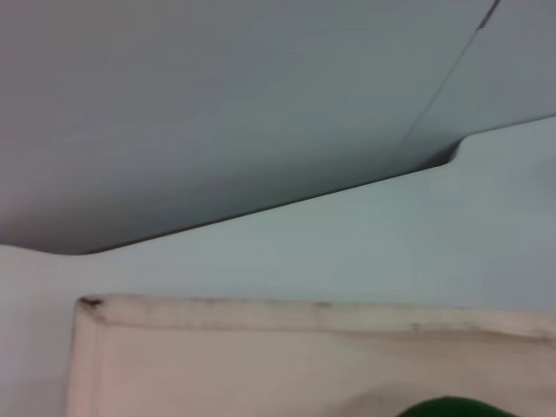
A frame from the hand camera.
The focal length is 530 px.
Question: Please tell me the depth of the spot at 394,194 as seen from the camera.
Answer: 43.4 centimetres

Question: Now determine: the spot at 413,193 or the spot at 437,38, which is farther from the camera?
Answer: the spot at 413,193

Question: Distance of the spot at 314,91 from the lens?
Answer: 32.9 centimetres

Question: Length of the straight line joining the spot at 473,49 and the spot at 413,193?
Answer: 11.9 centimetres

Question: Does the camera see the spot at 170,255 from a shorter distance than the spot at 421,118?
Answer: yes

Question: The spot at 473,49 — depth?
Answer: 38.4 centimetres

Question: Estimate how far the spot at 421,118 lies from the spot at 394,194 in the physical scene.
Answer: 6.4 centimetres

